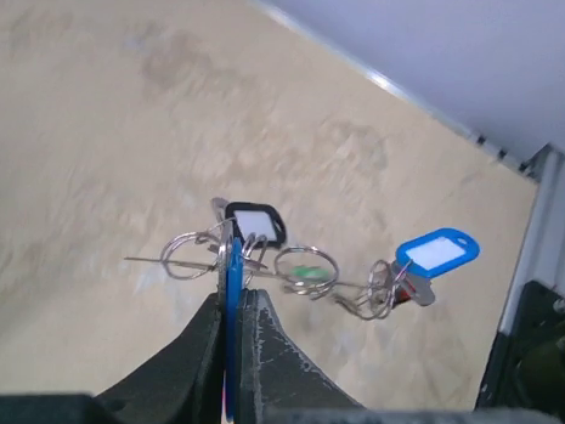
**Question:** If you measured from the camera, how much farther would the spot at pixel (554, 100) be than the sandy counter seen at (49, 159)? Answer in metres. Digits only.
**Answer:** 0.152

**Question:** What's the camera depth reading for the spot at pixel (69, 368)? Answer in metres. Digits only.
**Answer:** 0.361

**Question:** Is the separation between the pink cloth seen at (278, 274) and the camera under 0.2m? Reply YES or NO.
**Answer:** Not in this picture.

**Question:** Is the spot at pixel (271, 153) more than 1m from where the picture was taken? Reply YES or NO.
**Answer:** NO.

